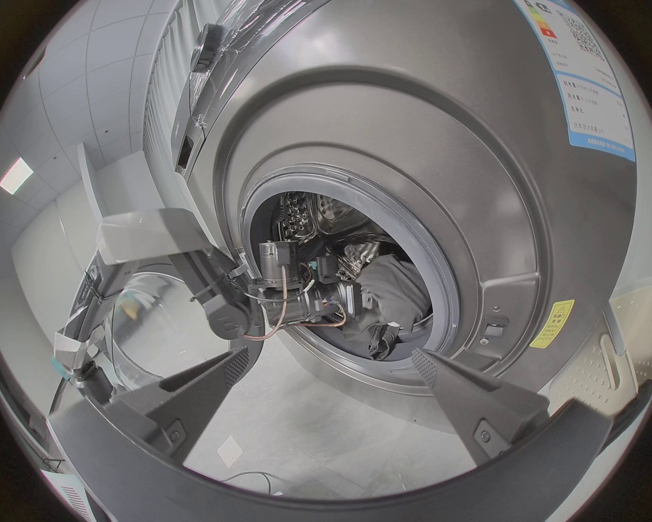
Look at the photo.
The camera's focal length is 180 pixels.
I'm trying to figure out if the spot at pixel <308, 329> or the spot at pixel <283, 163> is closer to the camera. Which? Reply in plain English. Pretty sure it's the spot at pixel <283, 163>.
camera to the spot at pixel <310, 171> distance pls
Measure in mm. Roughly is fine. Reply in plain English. Close to 135 mm.
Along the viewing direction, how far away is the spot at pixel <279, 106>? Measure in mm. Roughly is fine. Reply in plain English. It's 113 mm away.
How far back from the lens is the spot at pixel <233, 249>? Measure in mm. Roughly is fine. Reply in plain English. Looks like 341 mm.
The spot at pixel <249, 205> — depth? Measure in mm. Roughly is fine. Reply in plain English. Roughly 214 mm from the viewpoint.
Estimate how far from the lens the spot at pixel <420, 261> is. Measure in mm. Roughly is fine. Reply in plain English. 122 mm, roughly.
